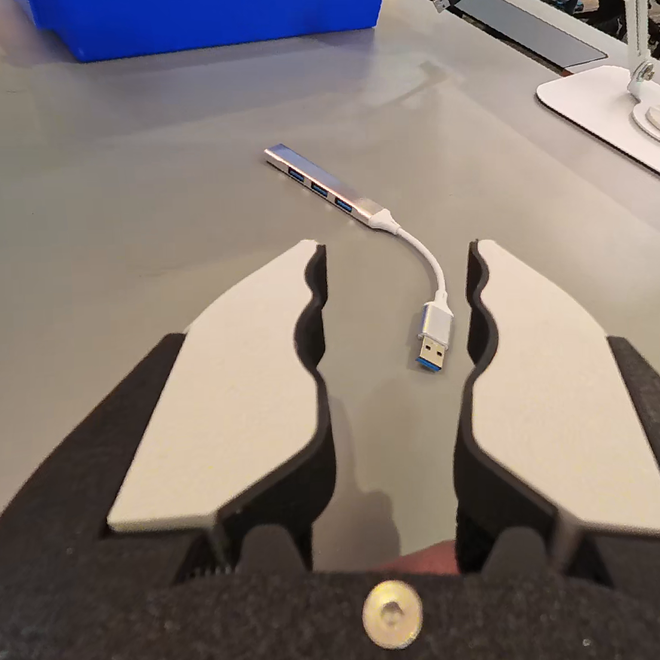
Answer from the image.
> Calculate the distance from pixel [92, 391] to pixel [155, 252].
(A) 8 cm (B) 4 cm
A
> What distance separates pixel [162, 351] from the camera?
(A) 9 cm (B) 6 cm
A
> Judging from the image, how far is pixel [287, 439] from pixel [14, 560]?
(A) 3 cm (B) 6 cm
A
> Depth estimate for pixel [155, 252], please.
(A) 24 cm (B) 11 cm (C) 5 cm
A
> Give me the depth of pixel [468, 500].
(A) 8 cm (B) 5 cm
A
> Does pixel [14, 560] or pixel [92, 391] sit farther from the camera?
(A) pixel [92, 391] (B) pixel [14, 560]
A
